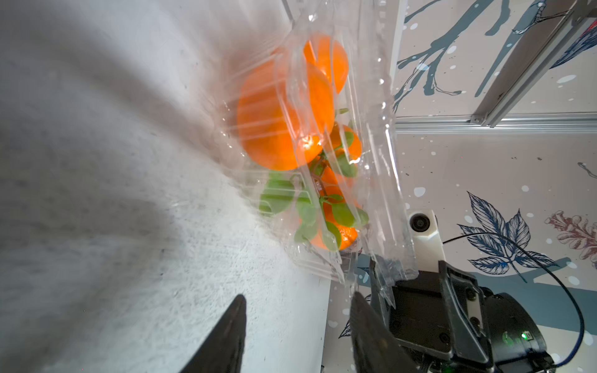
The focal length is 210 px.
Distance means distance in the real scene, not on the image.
The segment joining the spot at (248, 320) and the spot at (485, 272) has a length of 24.6 inches.
Of the spot at (248, 320) and the spot at (156, 228), the camera is farther from the spot at (248, 320).
The distance between the lens and the spot at (161, 190) is 3.9 inches.
The spot at (485, 272) is at a depth of 20.7 inches.
The distance of the spot at (156, 228) from the spot at (208, 287) is about 2.2 inches.
The depth of the spot at (118, 79) is 3.1 inches.
The camera sees the spot at (208, 287) at a depth of 5.3 inches.
